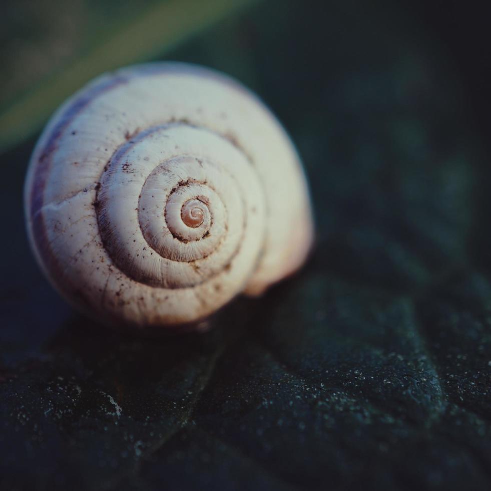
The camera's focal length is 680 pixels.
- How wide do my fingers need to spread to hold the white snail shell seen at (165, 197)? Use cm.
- 1.5cm
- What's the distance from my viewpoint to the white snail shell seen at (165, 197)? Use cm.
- 3.5cm
